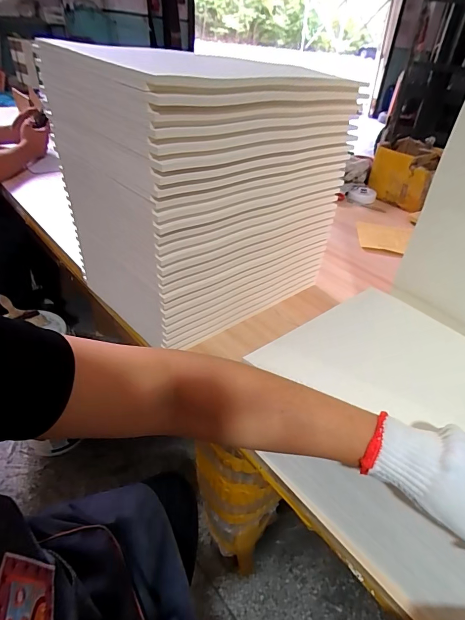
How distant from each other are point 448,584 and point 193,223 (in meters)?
0.451

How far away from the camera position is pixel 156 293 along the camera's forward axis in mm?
512

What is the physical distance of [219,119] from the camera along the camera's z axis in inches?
16.51

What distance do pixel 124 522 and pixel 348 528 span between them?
0.400 metres

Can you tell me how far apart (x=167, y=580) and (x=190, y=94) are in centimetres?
69.8

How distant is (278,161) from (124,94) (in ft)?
0.691

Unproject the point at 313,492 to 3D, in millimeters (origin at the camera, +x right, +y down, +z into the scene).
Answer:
(91, 203, 388)

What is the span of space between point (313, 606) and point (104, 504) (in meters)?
0.753

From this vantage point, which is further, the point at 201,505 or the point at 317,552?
the point at 201,505

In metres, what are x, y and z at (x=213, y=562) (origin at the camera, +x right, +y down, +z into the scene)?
(-0.054, 0.749, 1.051)

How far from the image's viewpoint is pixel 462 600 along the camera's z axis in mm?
273

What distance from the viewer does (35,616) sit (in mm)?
268

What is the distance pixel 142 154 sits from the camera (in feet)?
1.340

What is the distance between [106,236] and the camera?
58.2 centimetres

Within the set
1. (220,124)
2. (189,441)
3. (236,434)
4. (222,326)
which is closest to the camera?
(236,434)

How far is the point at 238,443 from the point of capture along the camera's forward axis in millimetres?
317

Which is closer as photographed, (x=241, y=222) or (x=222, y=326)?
(x=241, y=222)

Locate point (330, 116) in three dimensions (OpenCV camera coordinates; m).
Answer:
(0.145, -0.282, 0.541)

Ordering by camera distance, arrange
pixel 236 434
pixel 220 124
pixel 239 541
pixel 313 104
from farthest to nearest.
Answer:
pixel 239 541 → pixel 313 104 → pixel 220 124 → pixel 236 434

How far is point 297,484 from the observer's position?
0.403 m

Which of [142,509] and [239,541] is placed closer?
[142,509]

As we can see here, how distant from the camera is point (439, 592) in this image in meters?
0.292

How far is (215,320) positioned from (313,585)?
3.027 feet
